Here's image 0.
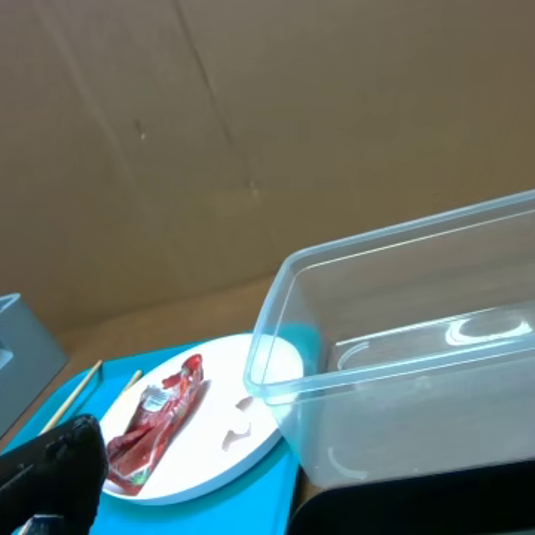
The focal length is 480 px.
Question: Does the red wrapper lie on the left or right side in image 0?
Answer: left

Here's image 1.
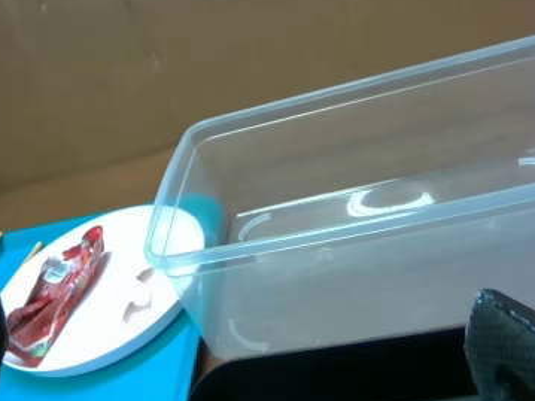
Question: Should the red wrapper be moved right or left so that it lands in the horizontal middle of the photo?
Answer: right

